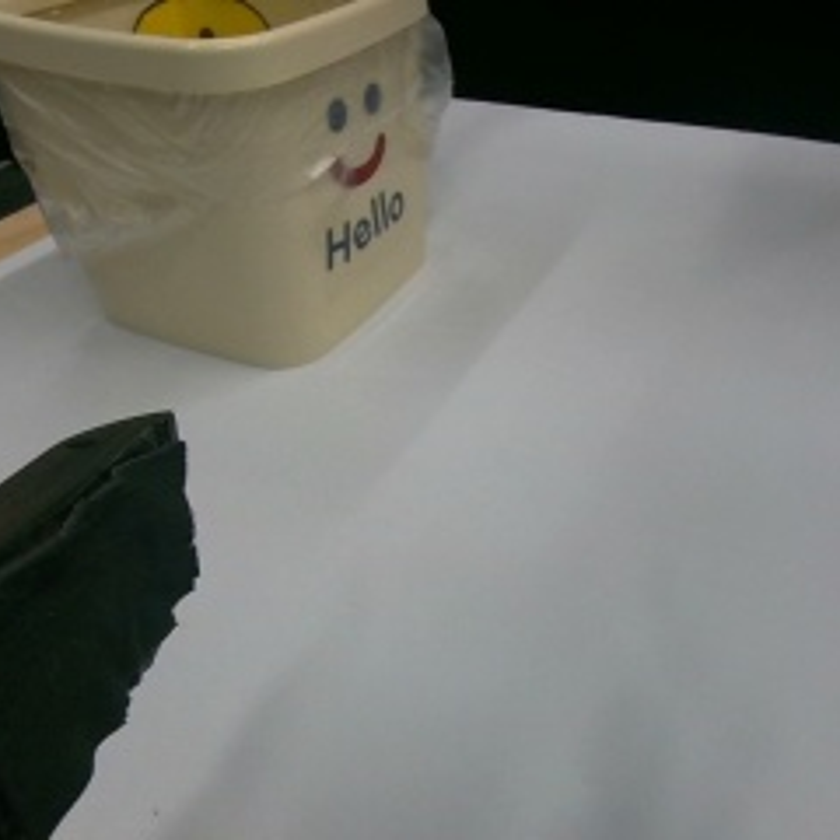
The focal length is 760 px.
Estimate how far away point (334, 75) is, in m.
0.31
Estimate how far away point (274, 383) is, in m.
0.36
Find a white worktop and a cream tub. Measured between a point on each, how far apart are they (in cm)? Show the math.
White worktop: pixel (579, 456), depth ≈ 31.4 cm
Cream tub: pixel (225, 194), depth ≈ 31.0 cm
Offset across the image ≈ 18.1 cm
Depth offset = 31.4 - 31.0 = 0.4 cm
Distance = √(offset across the image² + depth offset²) = √(18.1² + 0.4²) = 18.1 cm
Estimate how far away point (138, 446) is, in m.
0.08
